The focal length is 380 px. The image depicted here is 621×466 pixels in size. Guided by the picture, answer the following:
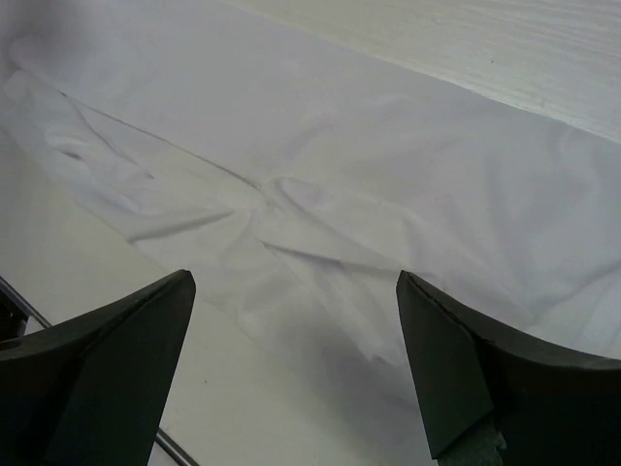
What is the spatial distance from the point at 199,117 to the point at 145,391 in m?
0.260

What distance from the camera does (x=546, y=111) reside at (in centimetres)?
21.6

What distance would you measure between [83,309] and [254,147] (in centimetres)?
24.7

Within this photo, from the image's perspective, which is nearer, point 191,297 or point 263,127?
point 191,297

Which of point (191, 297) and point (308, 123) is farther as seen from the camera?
point (308, 123)

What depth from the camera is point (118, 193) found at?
354 mm

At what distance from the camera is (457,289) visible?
0.771 ft

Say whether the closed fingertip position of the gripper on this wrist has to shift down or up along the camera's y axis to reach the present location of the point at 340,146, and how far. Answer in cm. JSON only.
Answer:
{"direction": "up", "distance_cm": 8.2}

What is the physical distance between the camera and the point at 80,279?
0.381m

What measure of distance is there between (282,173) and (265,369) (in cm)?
15.0

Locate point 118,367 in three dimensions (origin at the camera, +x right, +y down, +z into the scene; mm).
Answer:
(-47, 32, 93)

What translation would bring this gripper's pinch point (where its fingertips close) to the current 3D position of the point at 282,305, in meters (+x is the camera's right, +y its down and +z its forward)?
(-0.015, 0.033, 0.135)

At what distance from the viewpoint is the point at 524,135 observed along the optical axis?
0.220m

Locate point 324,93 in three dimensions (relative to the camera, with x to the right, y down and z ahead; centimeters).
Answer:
(1.0, -10.4, 27.2)

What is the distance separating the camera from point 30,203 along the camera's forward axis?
0.417 meters

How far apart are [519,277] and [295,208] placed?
0.502 ft

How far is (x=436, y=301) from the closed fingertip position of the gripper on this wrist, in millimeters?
58

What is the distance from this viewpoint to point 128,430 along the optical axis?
0.098 m

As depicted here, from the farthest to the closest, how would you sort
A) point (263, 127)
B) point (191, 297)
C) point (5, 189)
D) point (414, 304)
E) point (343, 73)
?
point (5, 189) > point (263, 127) > point (343, 73) > point (191, 297) > point (414, 304)

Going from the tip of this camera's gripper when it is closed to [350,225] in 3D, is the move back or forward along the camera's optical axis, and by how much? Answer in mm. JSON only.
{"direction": "forward", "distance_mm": 114}

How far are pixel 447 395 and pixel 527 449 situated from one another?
0.104 feet

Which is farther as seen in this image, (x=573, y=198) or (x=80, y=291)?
(x=80, y=291)

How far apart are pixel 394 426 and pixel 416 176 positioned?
0.542ft

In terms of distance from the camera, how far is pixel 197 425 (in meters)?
0.317

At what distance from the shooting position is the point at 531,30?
22.0cm

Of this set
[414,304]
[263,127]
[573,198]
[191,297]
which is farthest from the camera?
[263,127]

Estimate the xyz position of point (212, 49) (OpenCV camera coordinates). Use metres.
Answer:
(-0.081, -0.158, 0.314)
